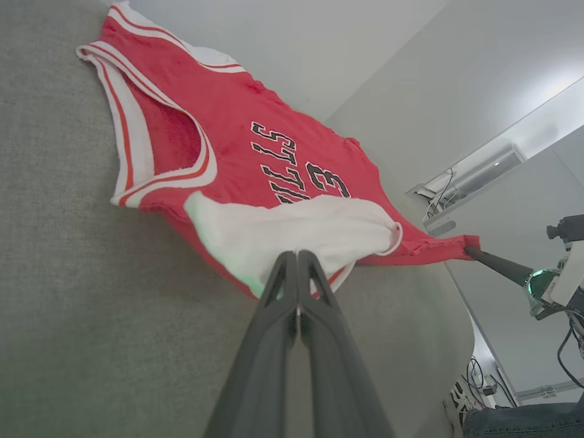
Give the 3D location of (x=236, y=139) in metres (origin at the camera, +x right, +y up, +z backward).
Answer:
(-0.052, 0.076, -0.280)

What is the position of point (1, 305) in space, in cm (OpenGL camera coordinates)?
(-12.1, -3.6, -12.3)

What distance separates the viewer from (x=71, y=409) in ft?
0.408

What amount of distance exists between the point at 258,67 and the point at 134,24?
1.210ft

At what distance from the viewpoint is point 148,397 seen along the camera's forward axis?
0.475 feet

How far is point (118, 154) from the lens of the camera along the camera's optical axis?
19.3 centimetres

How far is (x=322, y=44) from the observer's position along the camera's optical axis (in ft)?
2.015

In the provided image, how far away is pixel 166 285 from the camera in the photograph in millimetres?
173

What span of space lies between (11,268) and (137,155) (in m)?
0.093

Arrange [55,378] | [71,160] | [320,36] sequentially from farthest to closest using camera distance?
[320,36] → [71,160] → [55,378]

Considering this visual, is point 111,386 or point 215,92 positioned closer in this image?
point 111,386

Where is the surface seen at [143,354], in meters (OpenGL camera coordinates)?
(-0.074, -0.068, -0.151)

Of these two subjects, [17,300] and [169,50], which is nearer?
[17,300]

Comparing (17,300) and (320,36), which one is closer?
(17,300)

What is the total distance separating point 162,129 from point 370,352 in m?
0.258

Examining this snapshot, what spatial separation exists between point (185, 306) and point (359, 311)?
176mm

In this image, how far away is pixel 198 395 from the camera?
15.9cm

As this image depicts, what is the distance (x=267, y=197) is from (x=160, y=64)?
0.516 feet

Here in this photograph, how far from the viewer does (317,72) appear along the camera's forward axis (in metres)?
0.674

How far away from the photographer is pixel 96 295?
0.148 metres

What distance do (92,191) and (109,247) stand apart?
36 millimetres

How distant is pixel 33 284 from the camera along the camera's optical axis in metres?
0.133

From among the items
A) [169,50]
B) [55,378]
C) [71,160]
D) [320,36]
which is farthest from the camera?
[320,36]
